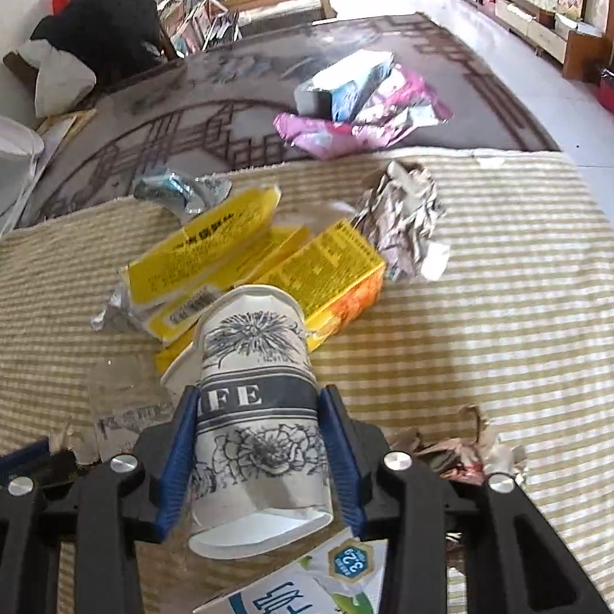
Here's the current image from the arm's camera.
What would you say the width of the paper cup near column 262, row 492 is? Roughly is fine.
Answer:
Close to 4 cm.
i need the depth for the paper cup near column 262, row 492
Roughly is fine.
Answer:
It's about 9 cm away.
